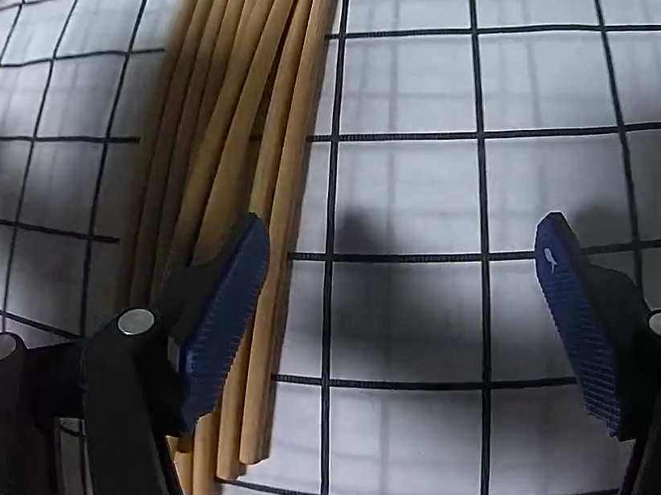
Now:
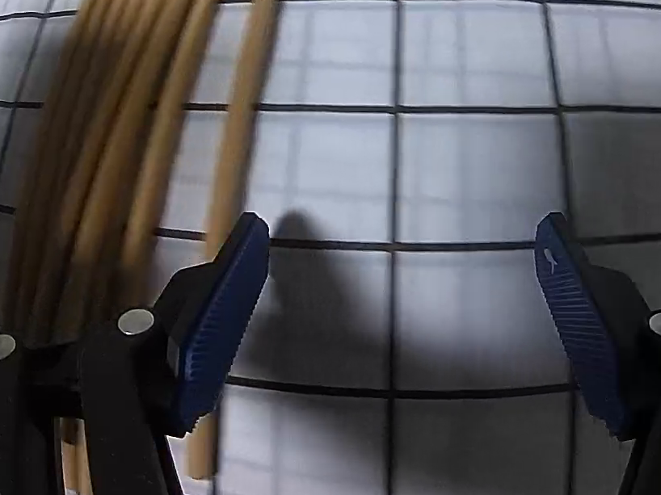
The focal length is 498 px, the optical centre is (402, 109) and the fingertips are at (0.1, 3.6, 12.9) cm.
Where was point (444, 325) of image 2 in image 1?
[530, 323]
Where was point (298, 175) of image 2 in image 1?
[396, 197]
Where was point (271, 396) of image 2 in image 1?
[379, 395]
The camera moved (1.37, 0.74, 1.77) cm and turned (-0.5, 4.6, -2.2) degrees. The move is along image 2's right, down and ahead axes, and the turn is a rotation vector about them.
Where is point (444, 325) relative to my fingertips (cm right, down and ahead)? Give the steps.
Match in image 1: (530, 323)
Lens distortion: too large to triangulate
Depth ~ 11.7 cm
Right of the camera ~ 1.1 cm
Down from the camera ~ 5.4 cm
Offset = (right, down, depth) - fingertips = (1.1, 5.4, 11.7) - (0.1, 3.6, 12.9) = (1.0, 1.8, -1.2) cm
Between the fingers? maybe
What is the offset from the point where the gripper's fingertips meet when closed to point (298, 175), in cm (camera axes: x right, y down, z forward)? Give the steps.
Match in image 1: (396, 197)
Lens distortion: small
With the camera's turn undone = (396, 197) rotated by (0.5, -4.6, 2.2) degrees = (353, 192)
Disparity in x = 353 - 298 = 55 px
Pixels from centre = 353 - 402 = -49 px
Depth = (focal length * move right - pixels from centre * move ahead) / disparity = (498 * 1.37 - (-49) * 1.77) / 55 = (682.26 - (-86.73)) / 55 = 768.99 / 55 = 14.0 cm
Right of the camera = (x - centre x) * depth / focal length = (298 - 402) * 14.0 / 498 = -2.9 cm
Down from the camera = (y - centre y) * depth / focal length = (175 - 109) * 14.0 / 498 = 1.9 cm
Offset = (right, down, depth) - fingertips = (-2.9, 1.9, 14.0) - (0.1, 3.6, 12.9) = (-3.0, -1.7, 1.1) cm
Between the fingers? maybe
